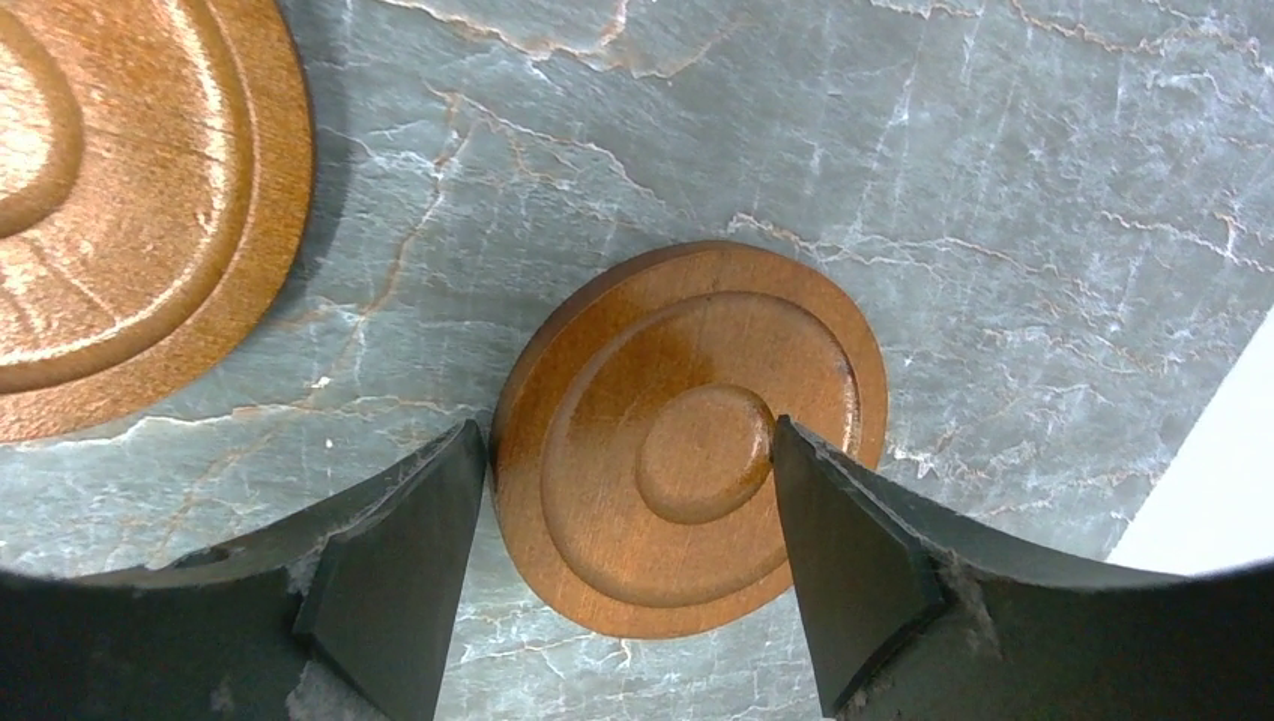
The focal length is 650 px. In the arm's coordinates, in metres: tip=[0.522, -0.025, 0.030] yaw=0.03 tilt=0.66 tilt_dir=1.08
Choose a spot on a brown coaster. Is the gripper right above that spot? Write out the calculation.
Brown coaster: at (709, 338)
Spot straight below the gripper: (617, 425)
Error right in the image ~ 0.023 m
Error up in the image ~ 0.019 m
Image right, in the arm's axes = (cos(yaw), sin(yaw)) = (cos(0.03), sin(0.03)) = (1.000, 0.030)
Image up, in the arm's axes = (-sin(yaw), cos(yaw)) = (-0.030, 1.000)
Move = error right * image right + error up * image up = 0.023 * (1.000, 0.030) + 0.019 * (-0.030, 1.000) = (0.022, 0.020) m
New position = tip + move = (0.522, -0.025) + (0.022, 0.020) = (0.544, -0.005) m
Length of the move = sqrt(0.022**2 + 0.020**2) = 0.030 m
Lined up (within 0.02 m)? 0.030 >= 0.02, so no
